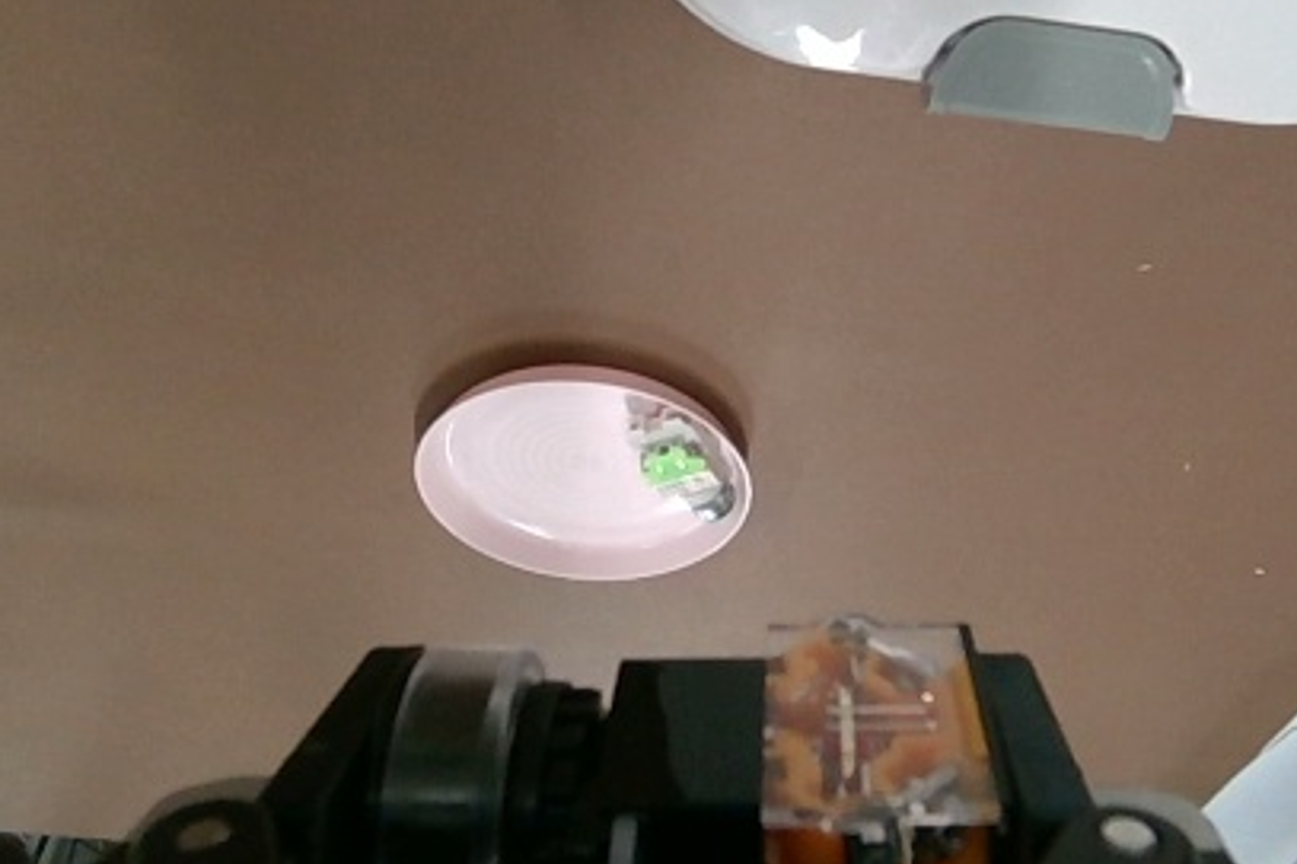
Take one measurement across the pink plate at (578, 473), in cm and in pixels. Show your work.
True span ≈ 18.1 cm
Opposite edges: (415, 473), (747, 473)
Span in the image = 747 - 415 = 332 px
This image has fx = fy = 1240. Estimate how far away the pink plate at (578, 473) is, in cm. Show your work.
Distance from the camera = focal length × true span / span in the image = 1240 × 18.1 / 332 = 67.6 cm
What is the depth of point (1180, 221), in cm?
55.9
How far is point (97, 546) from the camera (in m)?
0.755
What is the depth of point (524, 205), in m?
0.553
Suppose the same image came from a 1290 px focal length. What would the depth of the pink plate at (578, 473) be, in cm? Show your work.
Distance from the camera = focal length × true span / span in the image = 1290 × 18.1 / 332 = 70.3 cm
